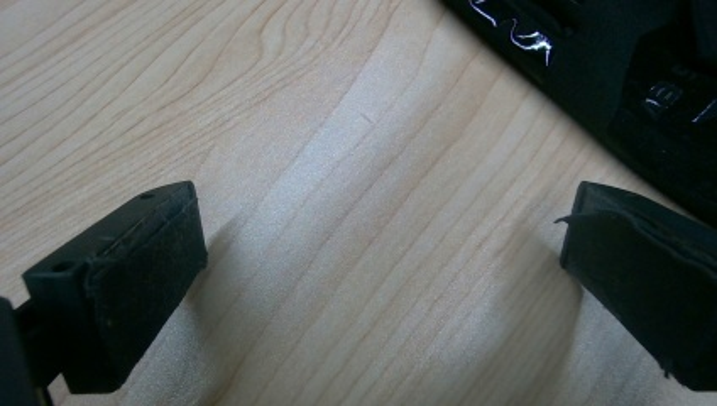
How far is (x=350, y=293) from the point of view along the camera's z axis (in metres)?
0.092

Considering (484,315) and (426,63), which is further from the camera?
(426,63)

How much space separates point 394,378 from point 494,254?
4.0 centimetres

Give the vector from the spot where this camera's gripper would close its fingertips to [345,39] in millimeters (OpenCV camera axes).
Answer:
(-14, -57, 13)

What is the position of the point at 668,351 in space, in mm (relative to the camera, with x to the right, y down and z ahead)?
(53, 25, 62)

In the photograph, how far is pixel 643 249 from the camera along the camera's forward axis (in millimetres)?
65

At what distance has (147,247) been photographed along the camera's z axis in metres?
0.064

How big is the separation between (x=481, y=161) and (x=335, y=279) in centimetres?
5.4

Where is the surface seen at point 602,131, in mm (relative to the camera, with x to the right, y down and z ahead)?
(71, -21, 106)

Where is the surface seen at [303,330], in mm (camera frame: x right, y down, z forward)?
(-13, 31, 89)

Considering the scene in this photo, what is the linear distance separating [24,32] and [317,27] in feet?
0.326

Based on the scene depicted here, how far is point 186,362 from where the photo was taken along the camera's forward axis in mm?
86

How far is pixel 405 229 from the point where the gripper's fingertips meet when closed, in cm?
1.4

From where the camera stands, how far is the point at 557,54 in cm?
11.1

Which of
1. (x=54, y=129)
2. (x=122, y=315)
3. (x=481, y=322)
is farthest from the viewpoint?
(x=54, y=129)

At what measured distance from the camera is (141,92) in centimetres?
11.5

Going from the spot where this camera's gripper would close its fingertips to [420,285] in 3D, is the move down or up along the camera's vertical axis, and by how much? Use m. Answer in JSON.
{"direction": "down", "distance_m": 0.019}

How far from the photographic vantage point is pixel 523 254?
0.096 m

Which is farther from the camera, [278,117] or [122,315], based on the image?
[278,117]

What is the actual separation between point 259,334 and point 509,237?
6.9cm

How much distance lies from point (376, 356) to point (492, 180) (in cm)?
5.7

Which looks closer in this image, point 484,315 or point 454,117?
point 484,315

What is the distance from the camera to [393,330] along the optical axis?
0.291 feet

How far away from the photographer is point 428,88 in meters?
0.117

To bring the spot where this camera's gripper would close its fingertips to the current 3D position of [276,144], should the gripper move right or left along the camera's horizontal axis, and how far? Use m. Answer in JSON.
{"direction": "left", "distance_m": 0.034}

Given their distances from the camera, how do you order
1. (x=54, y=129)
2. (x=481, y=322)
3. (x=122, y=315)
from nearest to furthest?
(x=122, y=315) → (x=481, y=322) → (x=54, y=129)
